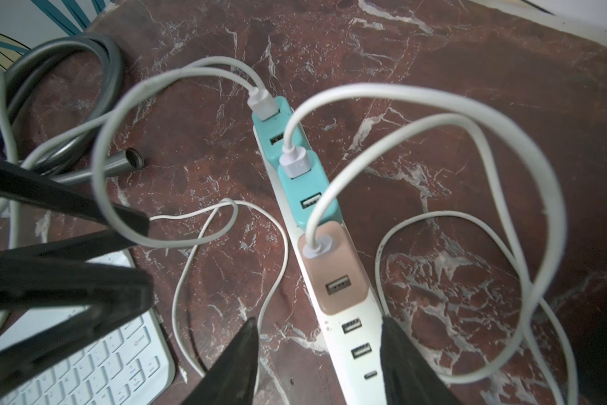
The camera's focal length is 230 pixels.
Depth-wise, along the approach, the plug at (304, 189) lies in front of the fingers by 0.05 meters.
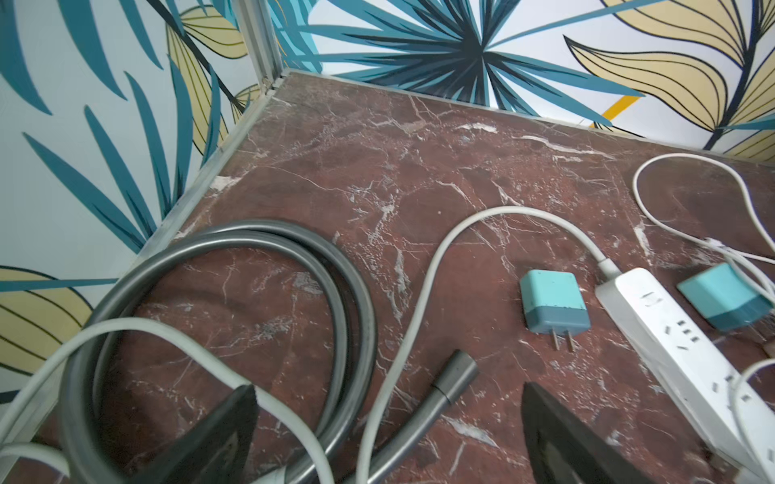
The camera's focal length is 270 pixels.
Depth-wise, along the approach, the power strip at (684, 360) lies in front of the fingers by 0.08 meters.
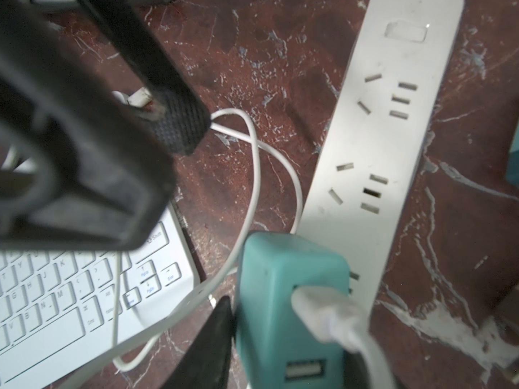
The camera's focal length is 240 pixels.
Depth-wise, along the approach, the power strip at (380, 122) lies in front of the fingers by 0.05 meters.
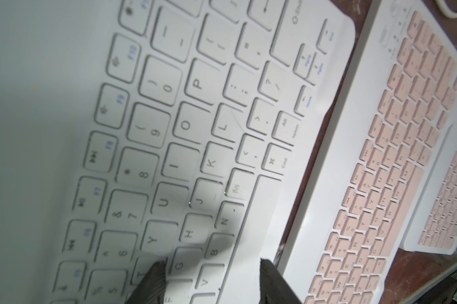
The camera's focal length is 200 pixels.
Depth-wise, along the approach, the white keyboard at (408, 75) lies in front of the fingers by 0.07 meters.
